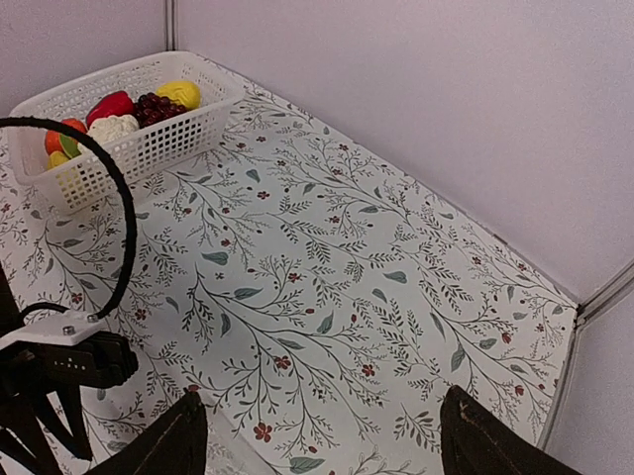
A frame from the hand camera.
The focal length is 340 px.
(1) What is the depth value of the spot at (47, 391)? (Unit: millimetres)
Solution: Roughly 167 mm.
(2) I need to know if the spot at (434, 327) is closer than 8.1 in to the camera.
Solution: No.
